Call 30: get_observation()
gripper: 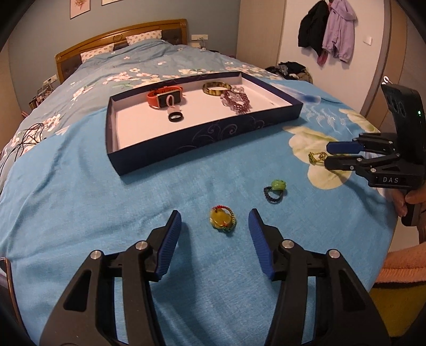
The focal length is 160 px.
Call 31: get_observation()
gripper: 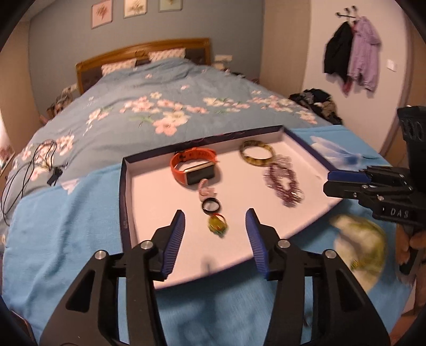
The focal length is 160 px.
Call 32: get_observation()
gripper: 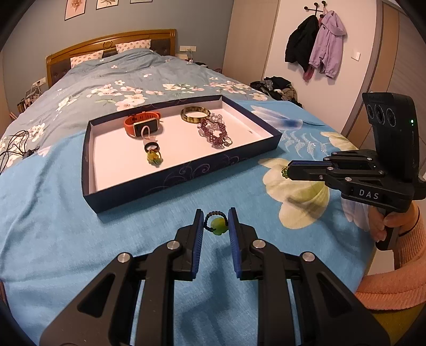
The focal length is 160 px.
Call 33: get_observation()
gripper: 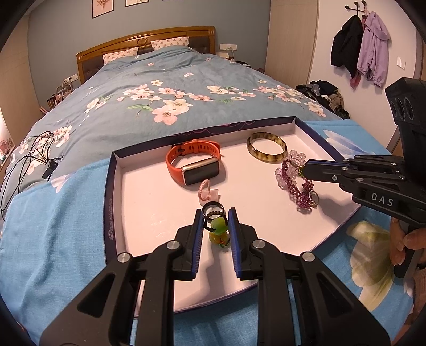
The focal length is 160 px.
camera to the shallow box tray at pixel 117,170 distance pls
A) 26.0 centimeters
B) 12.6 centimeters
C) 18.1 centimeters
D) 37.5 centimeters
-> C) 18.1 centimeters
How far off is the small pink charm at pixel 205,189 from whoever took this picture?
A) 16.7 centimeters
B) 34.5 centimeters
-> A) 16.7 centimeters
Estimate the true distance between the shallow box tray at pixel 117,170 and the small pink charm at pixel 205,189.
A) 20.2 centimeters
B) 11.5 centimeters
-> B) 11.5 centimeters
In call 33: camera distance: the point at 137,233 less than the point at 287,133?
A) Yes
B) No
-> A) Yes
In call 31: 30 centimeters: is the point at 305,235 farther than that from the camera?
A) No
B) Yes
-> A) No
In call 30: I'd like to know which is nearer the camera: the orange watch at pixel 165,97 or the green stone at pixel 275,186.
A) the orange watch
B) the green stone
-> B) the green stone
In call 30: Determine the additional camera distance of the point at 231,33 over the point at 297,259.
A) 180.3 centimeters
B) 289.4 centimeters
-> A) 180.3 centimeters
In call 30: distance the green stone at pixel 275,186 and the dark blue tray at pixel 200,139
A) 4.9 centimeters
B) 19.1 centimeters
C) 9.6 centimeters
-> C) 9.6 centimeters
